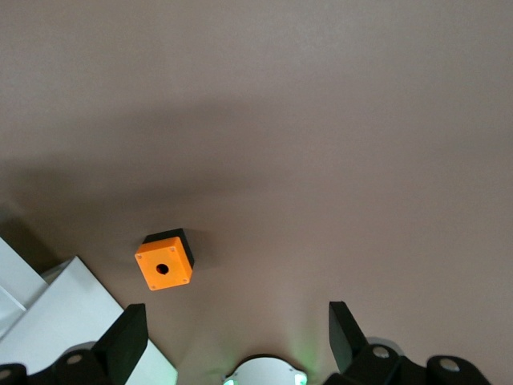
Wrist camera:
Prompt: Jaw opening for the orange box?
Response: About 0.091m

Prompt: If I'm looking through this camera, how far away is the orange box?
Response: About 0.515m

